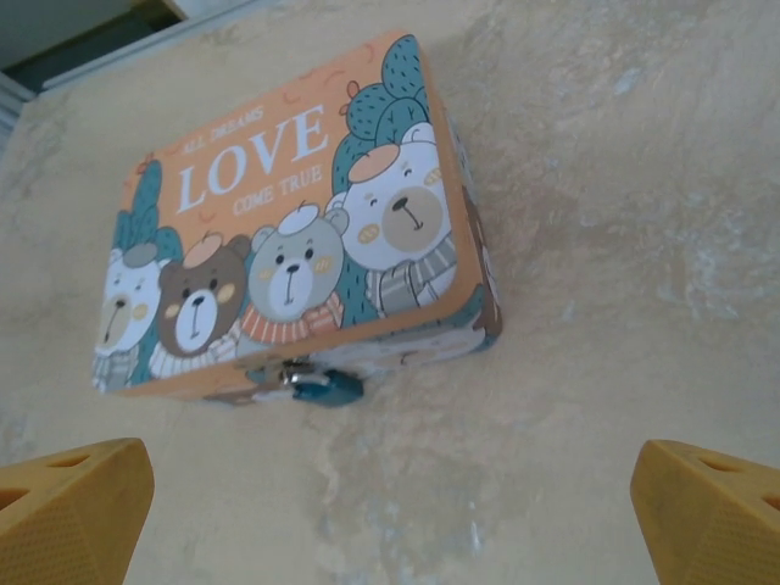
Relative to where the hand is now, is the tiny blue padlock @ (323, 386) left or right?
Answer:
Left!
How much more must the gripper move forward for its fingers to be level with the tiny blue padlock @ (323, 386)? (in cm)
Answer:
10.2 centimetres along the approach axis.
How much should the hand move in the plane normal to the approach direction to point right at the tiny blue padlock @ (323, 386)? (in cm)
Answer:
Go 3.0 centimetres left and 6.2 centimetres down.
